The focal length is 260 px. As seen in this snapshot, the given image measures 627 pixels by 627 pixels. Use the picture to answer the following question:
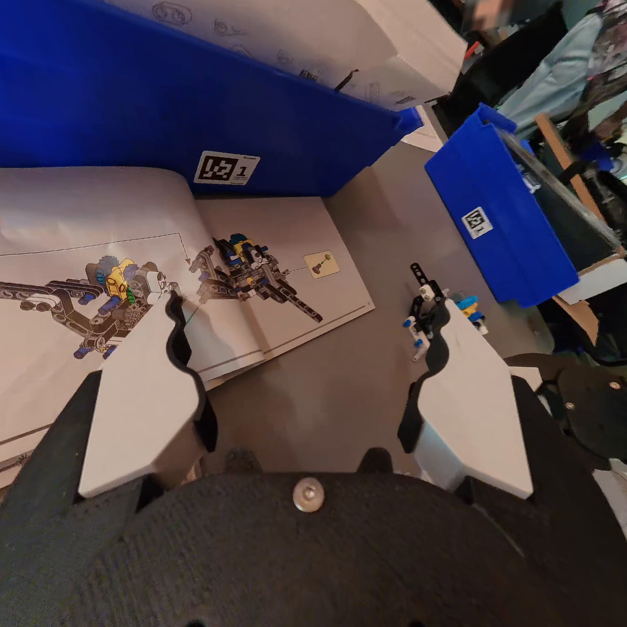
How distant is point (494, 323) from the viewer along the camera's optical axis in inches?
15.99

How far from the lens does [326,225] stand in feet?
0.860

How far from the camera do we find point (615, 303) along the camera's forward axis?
1.604 m

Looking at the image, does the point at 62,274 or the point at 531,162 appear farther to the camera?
the point at 531,162

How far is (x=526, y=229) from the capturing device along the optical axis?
14.71 inches

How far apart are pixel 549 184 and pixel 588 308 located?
0.250 m

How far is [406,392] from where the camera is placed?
25.0 centimetres

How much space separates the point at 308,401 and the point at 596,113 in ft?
19.766

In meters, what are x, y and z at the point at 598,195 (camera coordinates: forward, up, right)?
(1.164, 0.517, 1.248)

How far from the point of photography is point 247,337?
0.158 m

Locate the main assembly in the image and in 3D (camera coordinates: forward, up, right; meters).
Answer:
(425, 298), at (0.259, 0.015, 0.109)

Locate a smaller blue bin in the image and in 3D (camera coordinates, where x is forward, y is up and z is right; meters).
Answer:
(503, 220), at (0.391, 0.138, 0.280)

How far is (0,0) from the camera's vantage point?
74mm

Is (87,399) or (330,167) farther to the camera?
(330,167)

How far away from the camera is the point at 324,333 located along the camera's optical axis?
22.0 centimetres

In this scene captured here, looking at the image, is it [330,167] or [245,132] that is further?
[330,167]

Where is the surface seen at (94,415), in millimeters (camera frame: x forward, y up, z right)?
(68, -26, -57)

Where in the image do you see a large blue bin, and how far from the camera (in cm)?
(168, 100), 12.0 cm

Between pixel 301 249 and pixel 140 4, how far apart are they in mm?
158

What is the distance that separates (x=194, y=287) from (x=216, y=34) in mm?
111

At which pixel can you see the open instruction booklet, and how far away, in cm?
[271, 237], 21.9 cm
